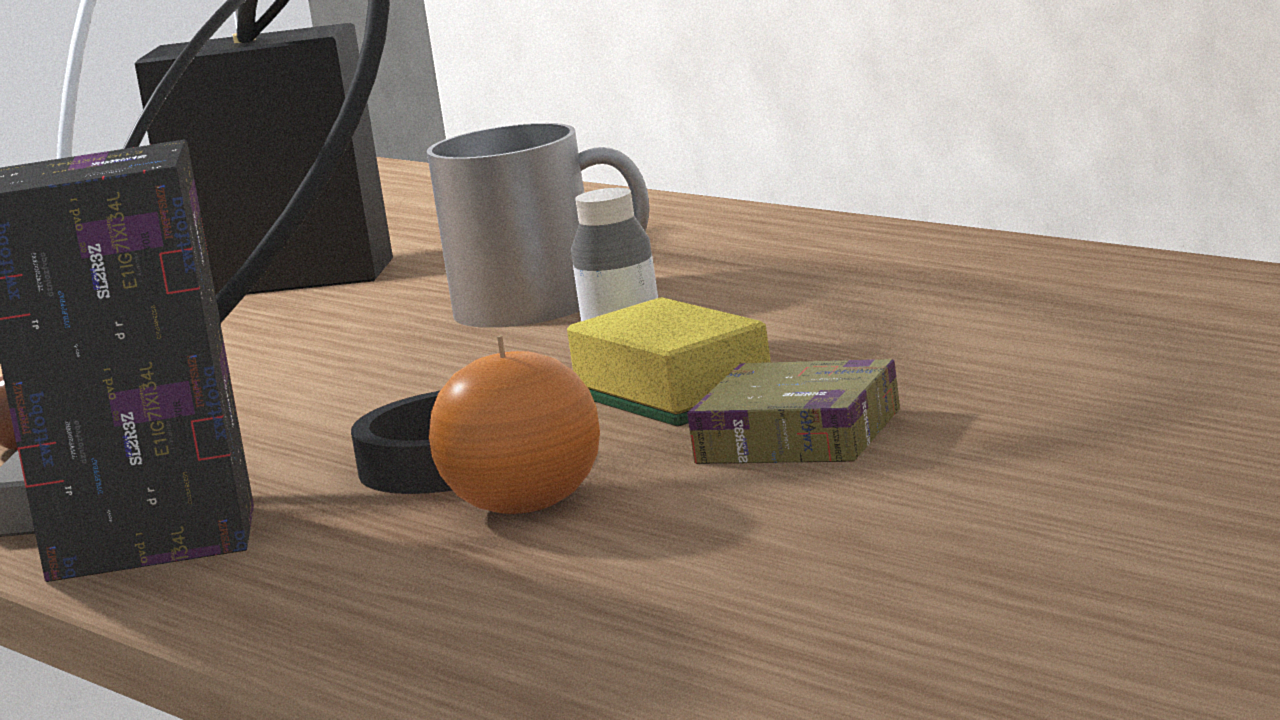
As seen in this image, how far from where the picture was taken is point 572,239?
66.48 inches

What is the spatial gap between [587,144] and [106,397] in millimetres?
904

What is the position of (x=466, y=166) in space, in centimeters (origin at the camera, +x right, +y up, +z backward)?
(-9.8, 11.0, -166.4)

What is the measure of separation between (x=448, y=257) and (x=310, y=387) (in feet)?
0.429

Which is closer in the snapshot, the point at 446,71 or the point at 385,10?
the point at 385,10

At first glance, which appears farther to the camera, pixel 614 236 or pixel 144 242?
pixel 614 236

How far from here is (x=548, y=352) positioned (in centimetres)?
162.1

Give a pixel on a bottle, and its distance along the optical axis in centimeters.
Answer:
[611,254], 155.9 centimeters

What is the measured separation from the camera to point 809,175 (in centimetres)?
201.5

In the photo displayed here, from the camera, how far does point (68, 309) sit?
52.02 inches

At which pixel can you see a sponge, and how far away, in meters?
(662,355), 1.444 meters

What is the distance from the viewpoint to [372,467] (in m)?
1.417

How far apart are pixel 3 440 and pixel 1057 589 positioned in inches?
25.28

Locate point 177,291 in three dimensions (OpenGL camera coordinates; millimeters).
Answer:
(-209, 31, -1323)

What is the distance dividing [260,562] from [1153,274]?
1.781ft

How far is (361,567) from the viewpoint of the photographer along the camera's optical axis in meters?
1.313

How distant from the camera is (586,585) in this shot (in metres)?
1.249

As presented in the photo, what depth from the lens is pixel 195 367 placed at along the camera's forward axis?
1.333 metres

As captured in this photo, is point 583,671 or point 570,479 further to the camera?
point 570,479
